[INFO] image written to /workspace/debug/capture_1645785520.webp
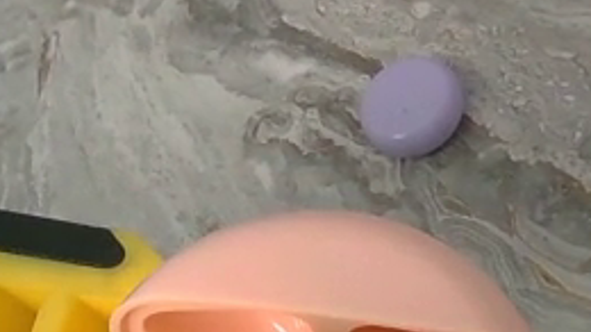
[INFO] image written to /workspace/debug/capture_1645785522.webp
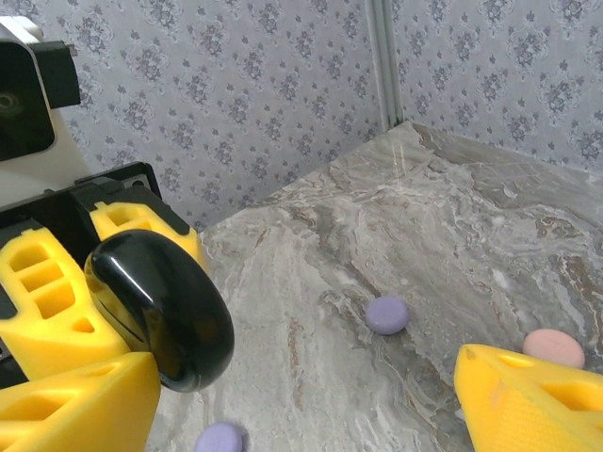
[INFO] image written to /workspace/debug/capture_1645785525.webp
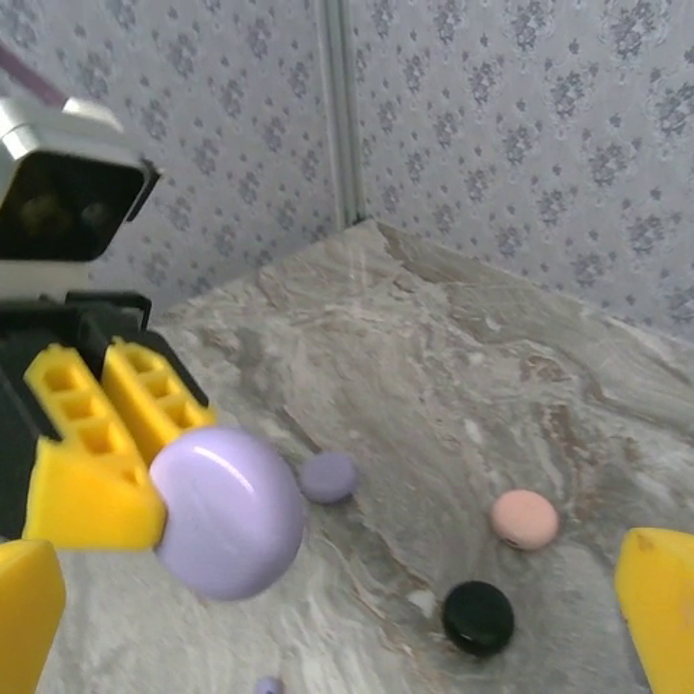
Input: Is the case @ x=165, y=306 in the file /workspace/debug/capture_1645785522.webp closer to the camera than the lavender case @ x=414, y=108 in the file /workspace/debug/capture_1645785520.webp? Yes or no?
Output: yes
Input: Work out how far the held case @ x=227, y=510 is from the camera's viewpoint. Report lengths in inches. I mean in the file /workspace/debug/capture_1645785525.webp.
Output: 5.7 inches
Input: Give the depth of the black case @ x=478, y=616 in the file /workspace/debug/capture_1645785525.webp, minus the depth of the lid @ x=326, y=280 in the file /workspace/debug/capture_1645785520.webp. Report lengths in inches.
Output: 11.3 inches
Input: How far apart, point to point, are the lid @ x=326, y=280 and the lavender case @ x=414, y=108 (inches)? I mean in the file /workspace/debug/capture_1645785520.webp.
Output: 12.2 inches
